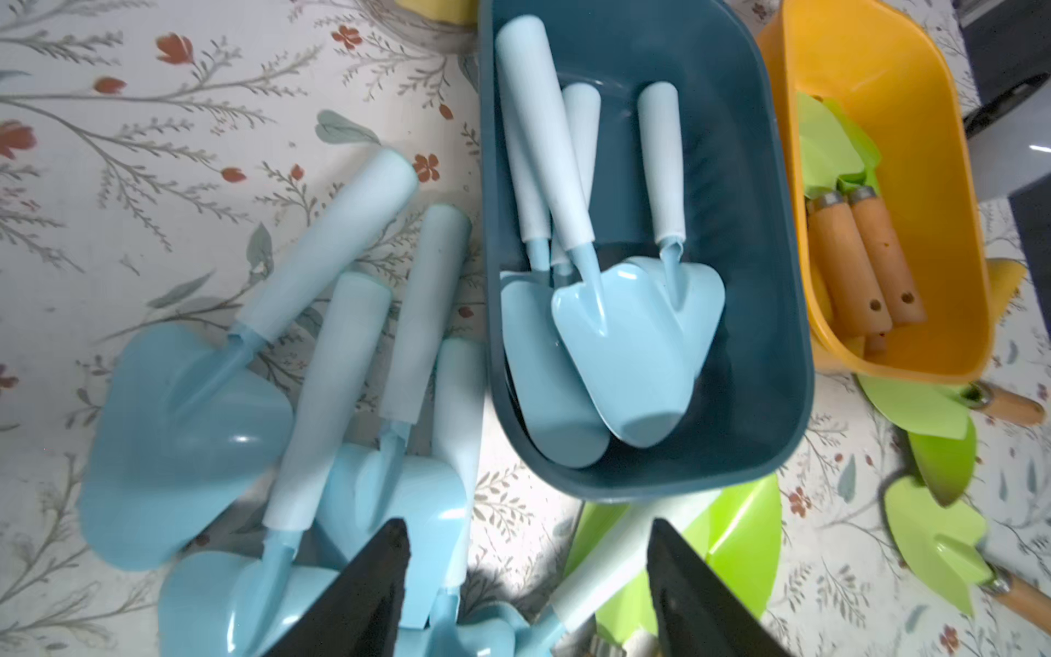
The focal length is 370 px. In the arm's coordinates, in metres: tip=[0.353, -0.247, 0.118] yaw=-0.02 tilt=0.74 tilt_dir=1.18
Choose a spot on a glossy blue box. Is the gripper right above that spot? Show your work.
Glossy blue box: pixel (756, 228)
Going straight down, the gripper lands at: (470, 482)
Offset right in the picture ≈ 0.155 m
Offset up in the picture ≈ 0.126 m
Picture right, in the arm's axes = (cos(yaw), sin(yaw)) = (cos(-0.02), sin(-0.02)) = (1.000, -0.020)
Picture up, in the arm's axes = (-sin(yaw), cos(yaw)) = (0.020, 1.000)
Move = offset right × picture right + offset up × picture up = 0.155 × (1.000, -0.020) + 0.126 × (0.020, 1.000) = (0.158, 0.123) m
Target = tip + move = (0.353, -0.247) + (0.158, 0.123) = (0.511, -0.124) m
Length of the move = √(0.158² + 0.123²) = 0.200 m
Lined up (within 0.02 m)? 0.200 ≥ 0.02, so no
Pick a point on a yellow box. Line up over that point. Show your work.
Yellow box: pixel (910, 113)
Going straight down, the gripper lands at: (470, 482)
Offset right in the picture ≈ 0.323 m
Offset up in the picture ≈ 0.238 m
Picture right, in the arm's axes = (cos(yaw), sin(yaw)) = (cos(-0.02), sin(-0.02)) = (1.000, -0.020)
Picture up, in the arm's axes = (-sin(yaw), cos(yaw)) = (0.020, 1.000)
Move = offset right × picture right + offset up × picture up = 0.323 × (1.000, -0.020) + 0.238 × (0.020, 1.000) = (0.328, 0.232) m
Target = tip + move = (0.353, -0.247) + (0.328, 0.232) = (0.681, -0.015) m
Length of the move = √(0.328² + 0.232²) = 0.402 m
Already lined up (within 0.02 m)? 0.402 ≥ 0.02, so no
